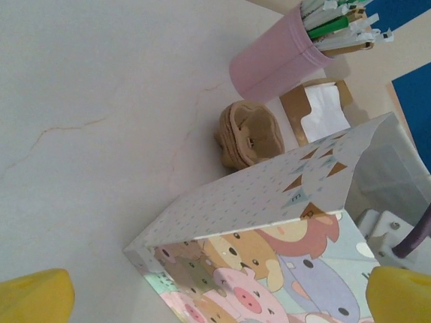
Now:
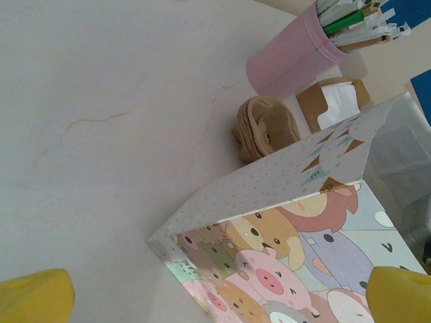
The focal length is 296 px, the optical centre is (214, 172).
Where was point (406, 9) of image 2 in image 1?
[390, 11]
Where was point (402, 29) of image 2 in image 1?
[385, 36]
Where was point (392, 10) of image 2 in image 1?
[376, 15]
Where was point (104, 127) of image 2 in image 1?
[79, 134]
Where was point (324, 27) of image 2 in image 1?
[308, 31]
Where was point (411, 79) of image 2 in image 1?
[393, 81]
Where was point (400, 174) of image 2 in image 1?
[382, 192]
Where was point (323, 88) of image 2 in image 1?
[306, 89]
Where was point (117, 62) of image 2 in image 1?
[93, 64]
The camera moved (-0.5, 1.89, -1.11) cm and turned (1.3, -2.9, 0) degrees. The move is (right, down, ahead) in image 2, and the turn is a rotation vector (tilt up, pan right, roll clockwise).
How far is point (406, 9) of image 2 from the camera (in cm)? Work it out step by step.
Match in image 1: (390, 11)
Lens distortion: small
Without the rotation = (390, 11) rotated by (-1.3, 2.9, 0) degrees = (409, 15)
Disparity in y = 15 − 9 = 6 px, too small to triangulate
Estimated depth ≈ 70.6 cm
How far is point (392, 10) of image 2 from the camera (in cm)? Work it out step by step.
Match in image 1: (376, 15)
Lens distortion: small
Without the rotation = (376, 15) rotated by (-1.3, 2.9, 0) degrees = (394, 19)
Disparity in y = 19 − 10 = 9 px, too small to triangulate
Estimated depth ≈ 41.6 cm
